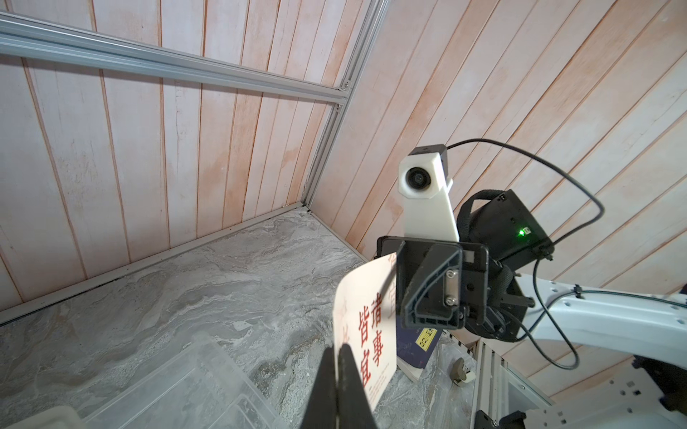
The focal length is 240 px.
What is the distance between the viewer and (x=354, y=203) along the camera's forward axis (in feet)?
2.680

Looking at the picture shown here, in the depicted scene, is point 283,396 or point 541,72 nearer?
point 283,396

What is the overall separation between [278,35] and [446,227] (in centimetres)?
49.5

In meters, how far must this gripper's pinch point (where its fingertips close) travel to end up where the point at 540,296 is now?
0.304

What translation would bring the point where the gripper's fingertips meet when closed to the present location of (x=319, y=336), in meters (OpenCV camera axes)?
(-0.040, 0.191, 0.435)

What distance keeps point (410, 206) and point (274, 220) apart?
0.592 meters

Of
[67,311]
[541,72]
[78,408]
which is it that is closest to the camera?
[78,408]

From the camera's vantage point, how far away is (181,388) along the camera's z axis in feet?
1.245

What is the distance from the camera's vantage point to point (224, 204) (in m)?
0.622

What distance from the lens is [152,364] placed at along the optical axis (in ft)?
1.271

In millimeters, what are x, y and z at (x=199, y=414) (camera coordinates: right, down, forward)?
(-210, 278, 366)

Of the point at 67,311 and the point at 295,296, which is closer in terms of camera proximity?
the point at 67,311

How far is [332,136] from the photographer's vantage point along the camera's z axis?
0.770m

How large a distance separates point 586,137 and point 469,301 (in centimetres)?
56.1

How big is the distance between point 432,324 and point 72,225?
0.546m

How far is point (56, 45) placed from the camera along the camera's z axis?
26.9 cm

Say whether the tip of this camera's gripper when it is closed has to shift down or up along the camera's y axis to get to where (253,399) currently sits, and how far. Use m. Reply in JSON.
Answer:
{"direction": "down", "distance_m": 0.233}

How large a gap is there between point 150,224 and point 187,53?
12.39 inches

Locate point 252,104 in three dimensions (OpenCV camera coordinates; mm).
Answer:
(-187, -236, 527)

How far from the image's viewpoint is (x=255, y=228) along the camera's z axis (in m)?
0.695

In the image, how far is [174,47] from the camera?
14.45 inches

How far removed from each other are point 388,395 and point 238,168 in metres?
0.582

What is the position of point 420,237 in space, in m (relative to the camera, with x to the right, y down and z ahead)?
(0.077, 0.016, 0.223)

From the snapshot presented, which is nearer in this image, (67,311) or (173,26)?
(173,26)

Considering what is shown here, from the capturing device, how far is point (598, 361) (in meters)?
0.587

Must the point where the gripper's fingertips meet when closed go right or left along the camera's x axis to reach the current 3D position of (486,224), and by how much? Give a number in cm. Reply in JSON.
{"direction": "right", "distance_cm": 15.7}

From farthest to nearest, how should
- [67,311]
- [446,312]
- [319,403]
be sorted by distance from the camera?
1. [67,311]
2. [446,312]
3. [319,403]
